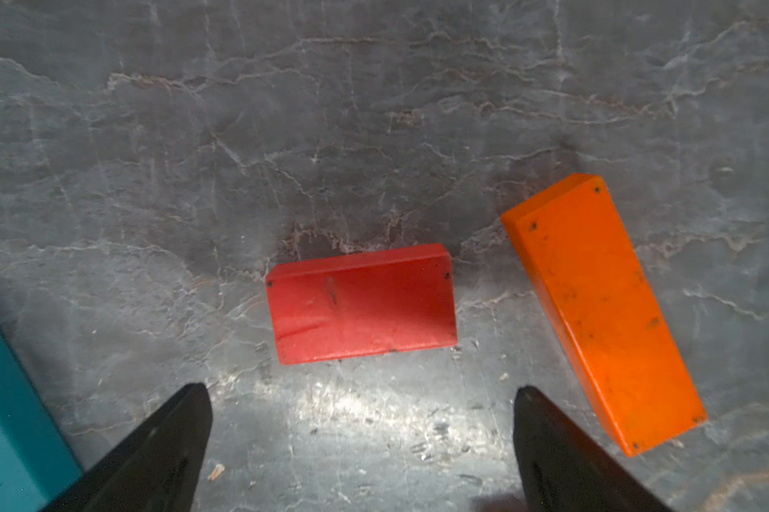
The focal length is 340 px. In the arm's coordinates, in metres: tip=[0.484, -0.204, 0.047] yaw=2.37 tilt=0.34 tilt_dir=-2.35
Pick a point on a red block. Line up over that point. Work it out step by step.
Red block: pixel (360, 303)
Spot straight below the gripper: (356, 366)
Gap right in the image ≈ 0.001 m
Gap up in the image ≈ 0.020 m
Image right, in the arm's axes = (cos(yaw), sin(yaw)) = (cos(2.37), sin(2.37)) = (-0.717, 0.697)
Image up, in the arm's axes = (-sin(yaw), cos(yaw)) = (-0.697, -0.717)
Move = gap right * image right + gap up * image up = 0.001 * (-0.717, 0.697) + 0.020 * (-0.697, -0.717) = (-0.015, -0.014) m
Goal = tip + move = (0.484, -0.204) + (-0.015, -0.014) = (0.469, -0.218) m
Distance to move = sqrt((-0.015)^2 + (-0.014)^2) = 0.021 m
Lined up before moving (within 0.02 m)? 0.021 >= 0.02, so no
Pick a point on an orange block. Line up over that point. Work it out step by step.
Orange block: pixel (601, 314)
Spot straight below the gripper: (356, 366)
Gap right in the image ≈ 0.079 m
Gap up in the image ≈ 0.018 m
Image right, in the arm's axes = (cos(yaw), sin(yaw)) = (cos(2.37), sin(2.37)) = (-0.717, 0.697)
Image up, in the arm's axes = (-sin(yaw), cos(yaw)) = (-0.697, -0.717)
Move = gap right * image right + gap up * image up = 0.079 * (-0.717, 0.697) + 0.018 * (-0.697, -0.717) = (-0.069, 0.042) m
Goal = tip + move = (0.484, -0.204) + (-0.069, 0.042) = (0.415, -0.162) m
Distance to move = sqrt((-0.069)^2 + 0.042^2) = 0.081 m
Lined up before moving (within 0.02 m)? 0.081 >= 0.02, so no
